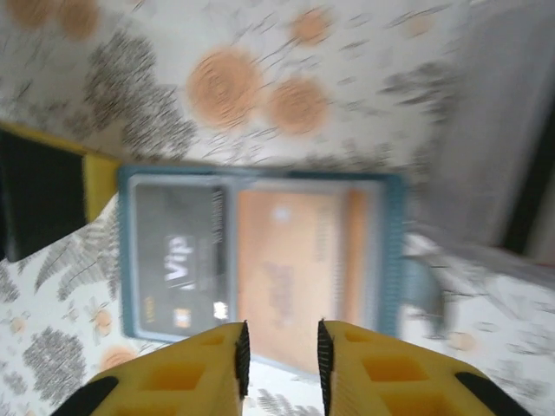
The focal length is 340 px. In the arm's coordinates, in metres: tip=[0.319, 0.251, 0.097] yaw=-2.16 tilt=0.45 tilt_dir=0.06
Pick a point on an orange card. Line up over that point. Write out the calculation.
Orange card: at (299, 260)
Going straight down, the gripper lands at: (325, 270)
Gap right in the image: about -0.013 m
Gap up in the image: about 0.005 m
Image right, in the arm's axes = (cos(yaw), sin(yaw)) = (cos(-2.16), sin(-2.16)) = (-0.556, -0.831)
Image up, in the arm's axes = (-sin(yaw), cos(yaw)) = (0.831, -0.556)
Move = gap right * image right + gap up * image up = -0.013 * (-0.556, -0.831) + 0.005 * (0.831, -0.556) = (0.011, 0.008) m
Target = tip + move = (0.319, 0.251) + (0.011, 0.008) = (0.330, 0.259) m
Distance to move = sqrt(0.011^2 + 0.008^2) = 0.014 m
Already lined up (within 0.02 m)? 0.014 < 0.02, so yes
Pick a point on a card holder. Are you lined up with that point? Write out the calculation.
Card holder: at (260, 260)
Going straight down, the gripper lands at: (325, 270)
Gap right in the image: about -0.033 m
Gap up in the image: about 0.003 m
Image right, in the arm's axes = (cos(yaw), sin(yaw)) = (cos(-2.16), sin(-2.16)) = (-0.556, -0.831)
Image up, in the arm's axes = (-sin(yaw), cos(yaw)) = (0.831, -0.556)
Move = gap right * image right + gap up * image up = -0.033 * (-0.556, -0.831) + 0.003 * (0.831, -0.556) = (0.021, 0.026) m
Target = tip + move = (0.319, 0.251) + (0.021, 0.026) = (0.340, 0.277) m
Distance to move = sqrt(0.021^2 + 0.026^2) = 0.033 m
Lined up (within 0.02 m)? 0.033 >= 0.02, so no
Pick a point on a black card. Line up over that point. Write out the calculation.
Black card: at (179, 260)
Going straight down, the gripper lands at: (325, 270)
Gap right in the image: about -0.082 m
Gap up in the image: about 0.000 m
Image right, in the arm's axes = (cos(yaw), sin(yaw)) = (cos(-2.16), sin(-2.16)) = (-0.556, -0.831)
Image up, in the arm's axes = (-sin(yaw), cos(yaw)) = (0.831, -0.556)
Move = gap right * image right + gap up * image up = -0.082 * (-0.556, -0.831) + 0.000 * (0.831, -0.556) = (0.046, 0.068) m
Target = tip + move = (0.319, 0.251) + (0.046, 0.068) = (0.365, 0.319) m
Distance to move = sqrt(0.046^2 + 0.068^2) = 0.082 m
Already lined up (within 0.02 m)? 0.082 >= 0.02, so no
